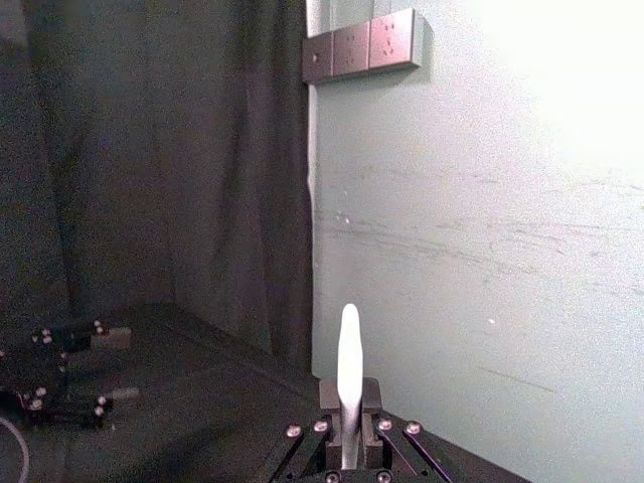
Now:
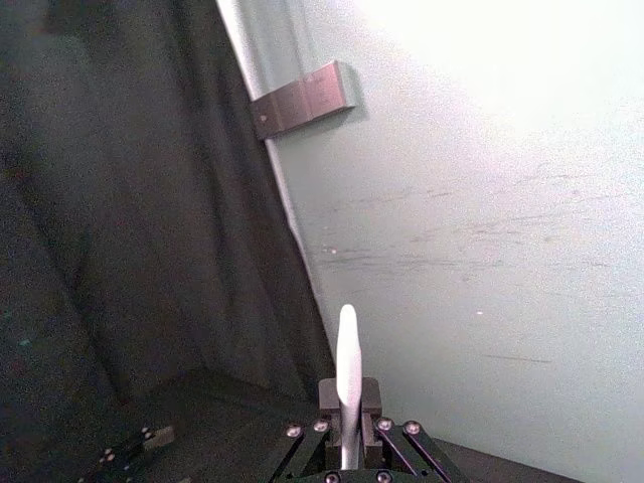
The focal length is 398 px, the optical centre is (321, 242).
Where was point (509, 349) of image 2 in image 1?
[513, 368]
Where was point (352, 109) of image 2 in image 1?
[416, 68]
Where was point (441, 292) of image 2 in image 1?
[454, 289]
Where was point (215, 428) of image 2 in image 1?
[173, 362]
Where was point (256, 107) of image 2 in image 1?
[310, 44]
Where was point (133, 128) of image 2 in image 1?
[175, 21]
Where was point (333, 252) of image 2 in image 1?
[346, 221]
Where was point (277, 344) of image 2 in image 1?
[258, 304]
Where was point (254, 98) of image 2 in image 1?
[310, 33]
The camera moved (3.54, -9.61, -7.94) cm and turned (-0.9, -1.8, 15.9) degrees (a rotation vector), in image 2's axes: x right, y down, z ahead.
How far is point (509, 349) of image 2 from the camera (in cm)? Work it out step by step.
Same point in image 1: (513, 368)
Lens distortion: small
Without the rotation = (513, 368) rotated by (0.9, 1.8, -15.9) degrees = (555, 304)
Parallax in x = 555 − 509 = 46 px
Pixels from centre = 555 − 321 = 234 px
Depth = (focal length × move right − pixels from centre × move ahead) ÷ parallax = (398 × 3.54 − 234 × (-7.94)) ÷ 46 = (1408.92 − (-1857.96)) ÷ 46 = 3266.88 ÷ 46 = 71.0 cm
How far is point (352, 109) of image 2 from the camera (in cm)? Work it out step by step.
Same point in image 1: (416, 68)
Lens distortion: small
Without the rotation = (416, 68) rotated by (0.9, 1.8, -15.9) degrees = (377, 38)
Parallax in y = 38 − 109 = -71 px
Pixels from centre = 38 − 242 = -204 px
Depth = (focal length × move down − pixels from centre × move ahead) ÷ parallax = (398 × (-9.61) − (-204) × (-7.94)) ÷ (-71) = (-3824.78 − 1619.76) ÷ (-71) = -5444.54 ÷ (-71) = 76.7 cm
